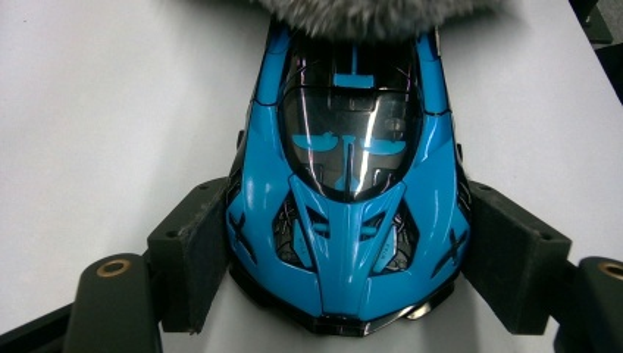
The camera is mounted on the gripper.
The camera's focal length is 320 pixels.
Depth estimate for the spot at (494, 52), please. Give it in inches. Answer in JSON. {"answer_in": 5.6}
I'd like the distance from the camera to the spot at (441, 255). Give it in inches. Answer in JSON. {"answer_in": 3.0}
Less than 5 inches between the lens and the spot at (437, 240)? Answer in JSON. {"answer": true}
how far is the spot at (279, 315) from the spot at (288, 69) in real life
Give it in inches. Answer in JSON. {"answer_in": 2.8}
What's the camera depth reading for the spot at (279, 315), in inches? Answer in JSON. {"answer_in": 3.8}
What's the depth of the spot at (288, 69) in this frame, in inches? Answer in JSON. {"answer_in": 3.6}
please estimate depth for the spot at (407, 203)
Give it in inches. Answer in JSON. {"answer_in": 3.1}
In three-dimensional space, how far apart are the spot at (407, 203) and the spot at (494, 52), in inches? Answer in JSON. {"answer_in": 4.3}
